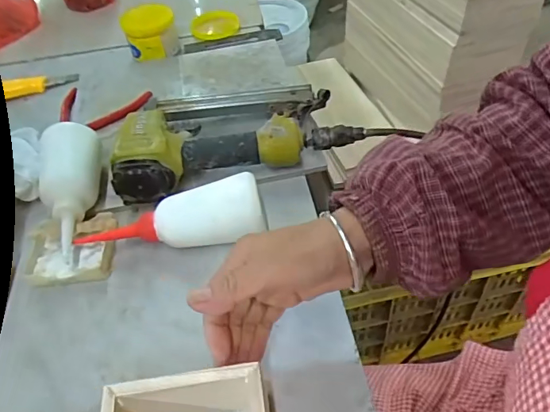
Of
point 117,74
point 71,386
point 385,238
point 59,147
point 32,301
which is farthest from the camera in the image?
point 117,74

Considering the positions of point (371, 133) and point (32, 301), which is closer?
point (32, 301)

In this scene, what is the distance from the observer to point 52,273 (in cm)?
42.6

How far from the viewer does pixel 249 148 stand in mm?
467

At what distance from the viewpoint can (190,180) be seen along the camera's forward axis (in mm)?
486

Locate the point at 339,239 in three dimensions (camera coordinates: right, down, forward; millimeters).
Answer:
(41, 21, 283)

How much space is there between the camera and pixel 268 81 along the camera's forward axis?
61.3 centimetres

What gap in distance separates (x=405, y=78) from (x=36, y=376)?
1.752 feet

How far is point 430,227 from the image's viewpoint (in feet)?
0.917

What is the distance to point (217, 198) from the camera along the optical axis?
0.406 m

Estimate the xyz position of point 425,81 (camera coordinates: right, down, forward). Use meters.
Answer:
(0.187, -0.155, 0.553)

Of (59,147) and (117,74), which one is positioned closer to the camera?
(59,147)

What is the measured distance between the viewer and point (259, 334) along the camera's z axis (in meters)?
0.331

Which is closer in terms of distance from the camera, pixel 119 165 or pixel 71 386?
pixel 71 386

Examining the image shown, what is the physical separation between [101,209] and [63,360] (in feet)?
0.530

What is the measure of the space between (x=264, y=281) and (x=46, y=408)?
22.1cm

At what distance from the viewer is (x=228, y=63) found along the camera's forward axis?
63.7 centimetres

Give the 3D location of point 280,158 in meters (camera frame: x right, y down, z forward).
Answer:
(0.006, -0.051, 0.476)

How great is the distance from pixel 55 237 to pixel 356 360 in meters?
0.315

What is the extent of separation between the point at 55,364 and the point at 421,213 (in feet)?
1.050

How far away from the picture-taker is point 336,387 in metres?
0.333

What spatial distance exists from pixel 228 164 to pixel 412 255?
0.785ft

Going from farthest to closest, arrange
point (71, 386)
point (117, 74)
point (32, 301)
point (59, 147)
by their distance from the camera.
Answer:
point (117, 74)
point (59, 147)
point (32, 301)
point (71, 386)
